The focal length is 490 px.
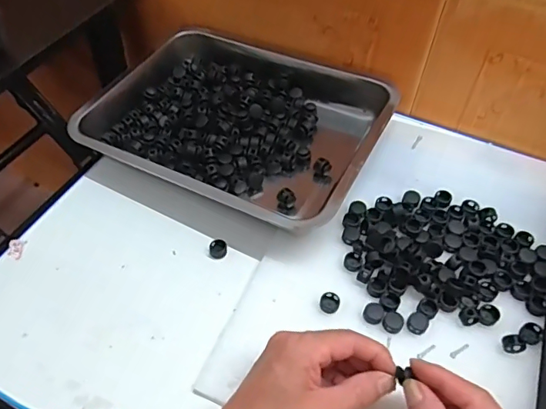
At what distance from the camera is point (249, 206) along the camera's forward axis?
48.1cm

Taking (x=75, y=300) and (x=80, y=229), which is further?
(x=80, y=229)

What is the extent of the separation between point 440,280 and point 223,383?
8.36 inches

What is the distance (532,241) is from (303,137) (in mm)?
258

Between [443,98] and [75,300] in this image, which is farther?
[443,98]

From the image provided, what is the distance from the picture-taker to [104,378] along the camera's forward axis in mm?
410

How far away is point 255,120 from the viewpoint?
1.891 feet

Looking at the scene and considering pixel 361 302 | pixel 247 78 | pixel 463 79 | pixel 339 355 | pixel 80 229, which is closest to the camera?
pixel 339 355

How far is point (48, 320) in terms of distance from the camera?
0.443 m

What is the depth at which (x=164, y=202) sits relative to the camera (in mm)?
521

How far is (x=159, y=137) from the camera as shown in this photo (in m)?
0.563

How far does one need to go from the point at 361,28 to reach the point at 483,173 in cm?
21.1

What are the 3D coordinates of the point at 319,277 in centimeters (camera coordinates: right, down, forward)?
(4.3, 6.7, 46.1)

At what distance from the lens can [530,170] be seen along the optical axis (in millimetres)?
559

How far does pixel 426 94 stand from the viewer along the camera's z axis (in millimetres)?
593

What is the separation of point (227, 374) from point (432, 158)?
32.5 centimetres

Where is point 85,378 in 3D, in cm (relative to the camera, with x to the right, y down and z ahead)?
(-15.7, 14.6, 40.8)

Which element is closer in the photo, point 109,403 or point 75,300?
point 109,403

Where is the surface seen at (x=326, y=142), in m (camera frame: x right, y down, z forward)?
(0.062, -0.073, 0.582)

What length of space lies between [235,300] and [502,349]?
23.2cm

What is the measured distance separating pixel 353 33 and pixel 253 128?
0.523 feet

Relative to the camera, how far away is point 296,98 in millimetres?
600

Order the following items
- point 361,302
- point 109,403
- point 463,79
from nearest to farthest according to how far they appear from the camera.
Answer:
point 109,403, point 361,302, point 463,79
